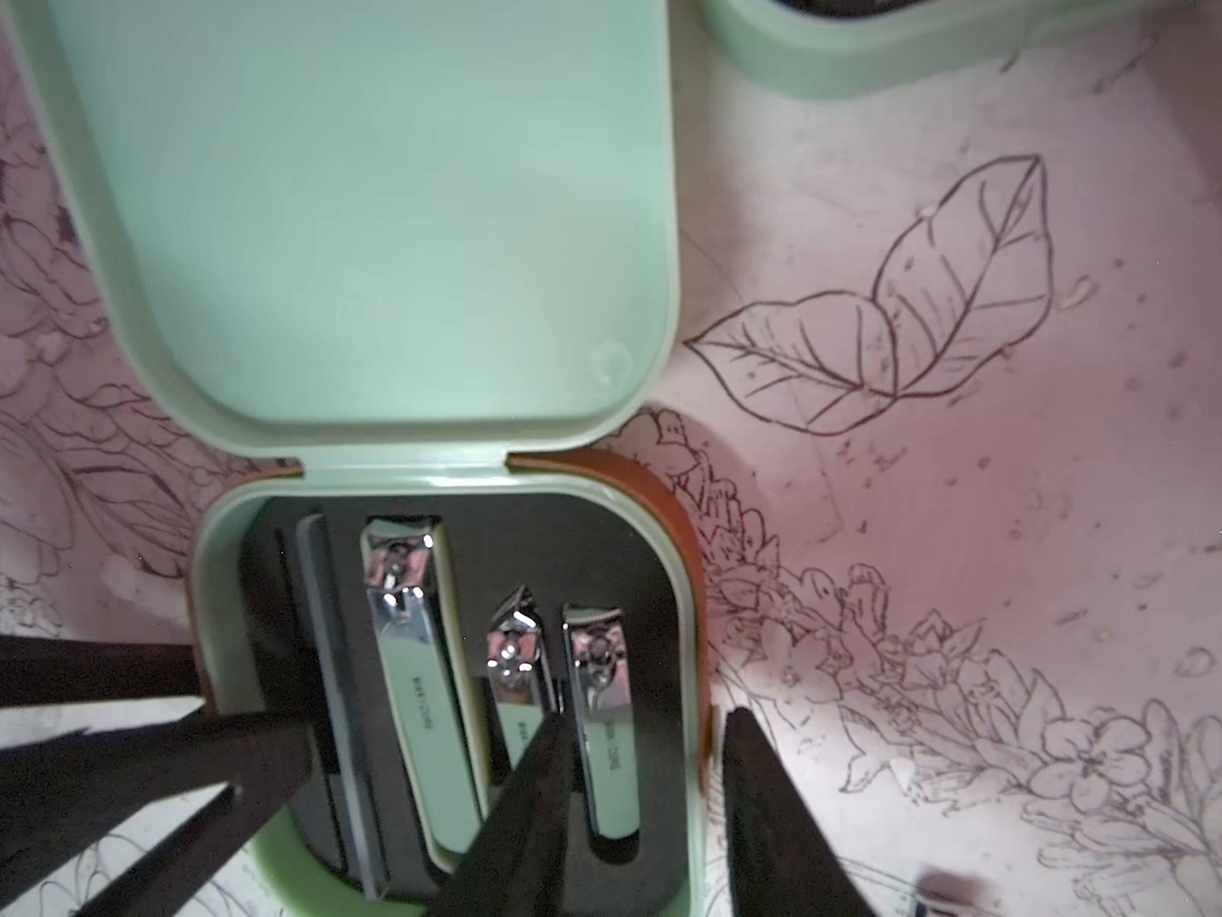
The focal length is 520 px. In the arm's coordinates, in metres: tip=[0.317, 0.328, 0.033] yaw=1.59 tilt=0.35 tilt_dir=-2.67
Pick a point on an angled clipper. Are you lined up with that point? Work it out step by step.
Angled clipper: at (518, 661)
Spot straight below the gripper: (657, 709)
Error right in the picture: about -0.028 m
Error up in the picture: about 0.009 m
Picture right, in the arm's axes = (cos(yaw), sin(yaw)) = (cos(1.59), sin(1.59)) = (-0.019, 1.000)
Picture up, in the arm's axes = (-sin(yaw), cos(yaw)) = (-1.000, -0.019)
Move = error right * picture right + error up * picture up = -0.028 * (-0.019, 1.000) + 0.009 * (-1.000, -0.019) = (-0.008, -0.028) m
Target = tip + move = (0.317, 0.328) + (-0.008, -0.028) = (0.309, 0.300) m
Length of the move = sqrt((-0.008)^2 + (-0.028)^2) = 0.029 m
Lined up (within 0.02 m)? 0.029 >= 0.02, so no
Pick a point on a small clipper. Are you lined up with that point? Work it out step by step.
Small clipper: at (601, 714)
Spot straight below the gripper: (657, 709)
Error right in the picture: about -0.011 m
Error up in the picture: about -0.002 m
Picture right, in the arm's axes = (cos(yaw), sin(yaw)) = (cos(1.59), sin(1.59)) = (-0.019, 1.000)
Picture up, in the arm's axes = (-sin(yaw), cos(yaw)) = (-1.000, -0.019)
Move = error right * picture right + error up * picture up = -0.011 * (-0.019, 1.000) + (-0.002) * (-1.000, -0.019) = (0.002, -0.011) m
Target = tip + move = (0.317, 0.328) + (0.002, -0.011) = (0.319, 0.317) m
Length of the move = sqrt(0.002^2 + (-0.011)^2) = 0.011 m
Lined up (within 0.02 m)? 0.011 < 0.02, so yes
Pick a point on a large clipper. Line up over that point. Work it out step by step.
Large clipper: at (415, 676)
Spot straight below the gripper: (657, 709)
Error right in the picture: about -0.051 m
Error up in the picture: about 0.004 m
Picture right, in the arm's axes = (cos(yaw), sin(yaw)) = (cos(1.59), sin(1.59)) = (-0.019, 1.000)
Picture up, in the arm's axes = (-sin(yaw), cos(yaw)) = (-1.000, -0.019)
Move = error right * picture right + error up * picture up = -0.051 * (-0.019, 1.000) + 0.004 * (-1.000, -0.019) = (-0.003, -0.051) m
Target = tip + move = (0.317, 0.328) + (-0.003, -0.051) = (0.314, 0.277) m
Length of the move = sqrt((-0.003)^2 + (-0.051)^2) = 0.051 m
Already lined up (within 0.02 m)? 0.051 >= 0.02, so no
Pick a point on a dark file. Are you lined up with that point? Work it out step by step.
Dark file: at (340, 698)
Spot straight below the gripper: (657, 709)
Error right in the picture: about -0.071 m
Error up in the picture: about -0.005 m (measured in the arm's xy plane; from this camera angle, the point appears above the landing spot)
Picture right, in the arm's axes = (cos(yaw), sin(yaw)) = (cos(1.59), sin(1.59)) = (-0.019, 1.000)
Picture up, in the arm's axes = (-sin(yaw), cos(yaw)) = (-1.000, -0.019)
Move = error right * picture right + error up * picture up = -0.071 * (-0.019, 1.000) + (-0.005) * (-1.000, -0.019) = (0.006, -0.071) m
Target = tip + move = (0.317, 0.328) + (0.006, -0.071) = (0.323, 0.257) m
Length of the move = sqrt(0.006^2 + (-0.071)^2) = 0.071 m
Lined up (within 0.02 m)? 0.071 >= 0.02, so no
